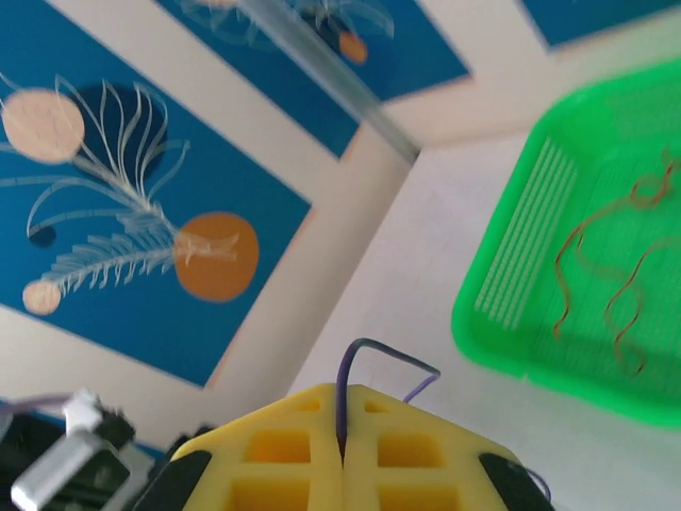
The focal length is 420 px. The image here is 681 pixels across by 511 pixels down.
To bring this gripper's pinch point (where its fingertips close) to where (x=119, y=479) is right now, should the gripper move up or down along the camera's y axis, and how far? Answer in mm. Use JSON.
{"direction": "down", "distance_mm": 95}

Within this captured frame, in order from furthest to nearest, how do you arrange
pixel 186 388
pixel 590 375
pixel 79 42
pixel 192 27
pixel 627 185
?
pixel 186 388, pixel 192 27, pixel 79 42, pixel 627 185, pixel 590 375

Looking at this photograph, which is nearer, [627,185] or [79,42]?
[627,185]

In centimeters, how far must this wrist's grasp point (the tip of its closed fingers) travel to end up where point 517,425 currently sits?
43.4

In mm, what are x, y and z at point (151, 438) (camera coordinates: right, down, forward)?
(-329, 321, 730)

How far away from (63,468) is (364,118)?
808mm

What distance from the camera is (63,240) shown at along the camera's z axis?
0.637 metres

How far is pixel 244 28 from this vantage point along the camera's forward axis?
29.14 inches

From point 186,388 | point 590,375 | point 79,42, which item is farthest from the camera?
point 186,388

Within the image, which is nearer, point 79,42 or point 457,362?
point 457,362

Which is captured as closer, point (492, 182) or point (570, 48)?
point (570, 48)

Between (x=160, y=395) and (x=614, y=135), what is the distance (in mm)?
798

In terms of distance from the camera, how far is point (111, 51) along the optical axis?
0.640m

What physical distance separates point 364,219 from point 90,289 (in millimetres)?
534

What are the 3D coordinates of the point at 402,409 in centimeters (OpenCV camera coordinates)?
(1.2, 2.9, 7.8)

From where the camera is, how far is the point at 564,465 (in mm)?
398

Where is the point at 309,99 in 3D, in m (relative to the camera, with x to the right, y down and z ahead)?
(-0.058, -0.306, 0.820)

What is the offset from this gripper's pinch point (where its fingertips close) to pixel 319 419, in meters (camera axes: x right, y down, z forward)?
(-0.005, -0.004, -0.020)

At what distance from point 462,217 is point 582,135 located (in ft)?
0.706

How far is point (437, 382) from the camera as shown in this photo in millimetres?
558

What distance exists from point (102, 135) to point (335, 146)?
0.422 meters

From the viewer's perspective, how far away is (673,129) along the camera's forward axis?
473mm

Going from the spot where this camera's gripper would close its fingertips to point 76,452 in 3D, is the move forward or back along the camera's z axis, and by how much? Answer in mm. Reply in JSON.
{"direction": "forward", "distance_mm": 123}

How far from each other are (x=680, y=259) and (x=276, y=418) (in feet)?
1.617

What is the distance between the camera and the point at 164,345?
72.6 centimetres

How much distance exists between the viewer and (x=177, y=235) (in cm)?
72.0

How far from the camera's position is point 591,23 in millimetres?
486
